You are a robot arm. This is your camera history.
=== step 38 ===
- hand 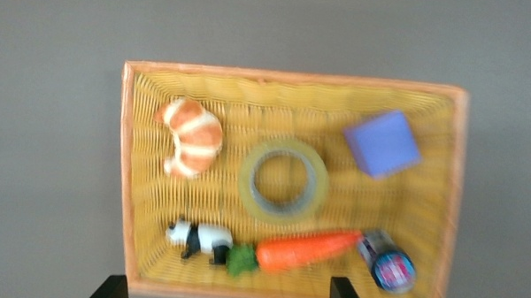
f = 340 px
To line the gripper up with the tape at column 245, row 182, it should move 0.004 meters right and 0.020 meters up.
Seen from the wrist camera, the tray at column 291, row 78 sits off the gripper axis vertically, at 0.143 meters up.
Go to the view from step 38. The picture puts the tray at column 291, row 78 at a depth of 0.391 meters.
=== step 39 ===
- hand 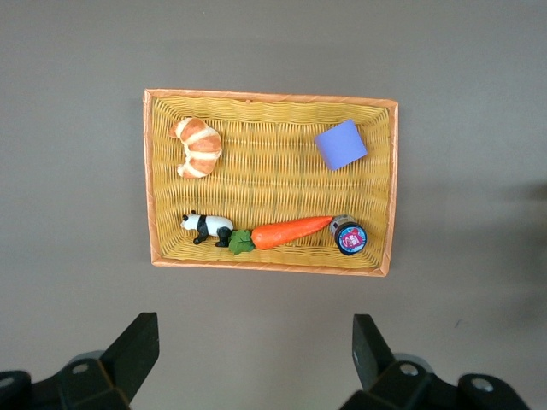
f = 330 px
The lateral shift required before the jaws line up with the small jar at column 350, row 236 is 0.122 meters right.
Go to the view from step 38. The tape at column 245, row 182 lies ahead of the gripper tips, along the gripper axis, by 0.266 meters.
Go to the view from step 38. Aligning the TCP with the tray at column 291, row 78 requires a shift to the right.
